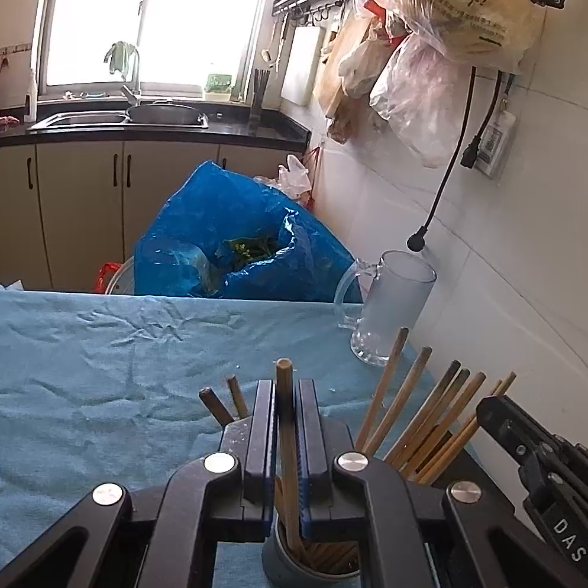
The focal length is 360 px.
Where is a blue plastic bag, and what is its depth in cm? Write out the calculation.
Position in the image: (192, 251)
Endpoints: (150, 227), (333, 235)
Apparent span = √((333 - 150)² + (235 - 227)²) = 183 px
Actual span ≈ 39.2 cm
Distance = focal length · actual span / apparent span = 360 · 39.2 / 183 = 77.1 cm
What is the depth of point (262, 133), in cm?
138.6
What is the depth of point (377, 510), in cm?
6.2
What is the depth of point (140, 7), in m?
1.31
